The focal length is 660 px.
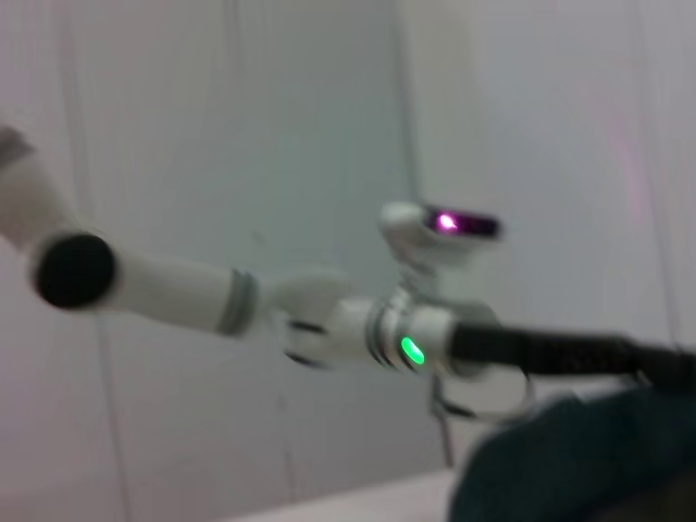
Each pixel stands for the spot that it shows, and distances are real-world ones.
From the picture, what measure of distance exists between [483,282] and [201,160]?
661 millimetres

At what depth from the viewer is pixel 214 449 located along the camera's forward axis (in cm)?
146.0

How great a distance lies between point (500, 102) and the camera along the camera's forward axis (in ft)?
3.48

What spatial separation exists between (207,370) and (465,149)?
725mm

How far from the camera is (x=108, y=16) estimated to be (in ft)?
4.64

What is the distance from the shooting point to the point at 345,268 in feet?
4.79

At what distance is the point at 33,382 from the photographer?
4.563 ft

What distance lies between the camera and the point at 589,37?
0.81 m

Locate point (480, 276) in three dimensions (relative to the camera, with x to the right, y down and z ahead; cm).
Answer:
(23.5, 2.5, 124.1)

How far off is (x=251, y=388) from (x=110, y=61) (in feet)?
2.51

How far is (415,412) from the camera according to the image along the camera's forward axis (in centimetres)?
148.6

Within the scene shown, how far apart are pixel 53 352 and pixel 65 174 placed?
0.38 meters

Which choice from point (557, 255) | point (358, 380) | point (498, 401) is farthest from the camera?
point (358, 380)

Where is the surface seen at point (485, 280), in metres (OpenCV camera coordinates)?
(0.242, 0.031, 1.220)

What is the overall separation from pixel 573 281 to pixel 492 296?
0.913 ft

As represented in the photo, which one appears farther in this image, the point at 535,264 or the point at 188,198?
the point at 188,198

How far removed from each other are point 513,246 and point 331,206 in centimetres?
50.0

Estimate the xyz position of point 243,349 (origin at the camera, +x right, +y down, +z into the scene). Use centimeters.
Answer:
(-24.7, 19.0, 144.7)

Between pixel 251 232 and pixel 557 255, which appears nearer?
pixel 557 255

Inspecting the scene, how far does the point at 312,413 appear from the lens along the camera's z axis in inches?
57.81

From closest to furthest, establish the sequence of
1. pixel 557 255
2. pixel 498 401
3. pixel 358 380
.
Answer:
pixel 557 255 < pixel 498 401 < pixel 358 380

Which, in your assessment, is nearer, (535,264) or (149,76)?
(535,264)

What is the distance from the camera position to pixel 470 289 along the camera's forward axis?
1299 mm
